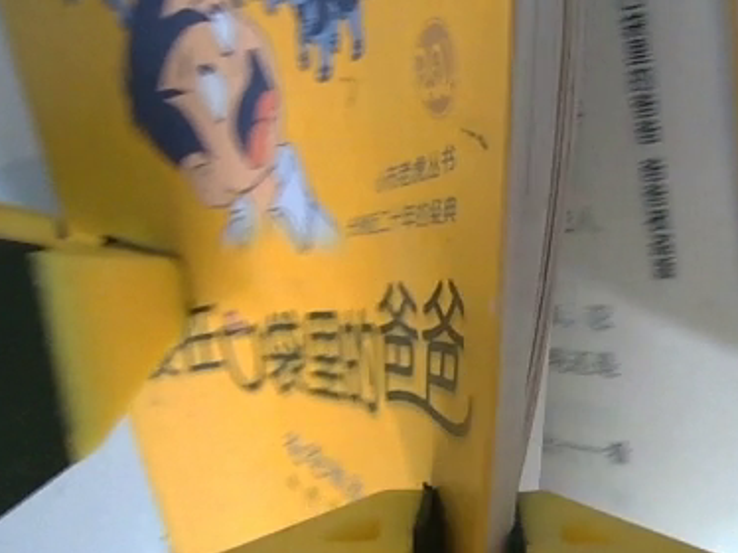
Prompt: What's the distance from my viewpoint to point (x=525, y=149)?
Response: about 88 mm

Prompt: From the camera's point of view, is point (x=235, y=95) more than 70 mm away?
Response: yes

Prompt: In this picture, how far from the camera is point (x=381, y=352)?
Response: about 125 mm

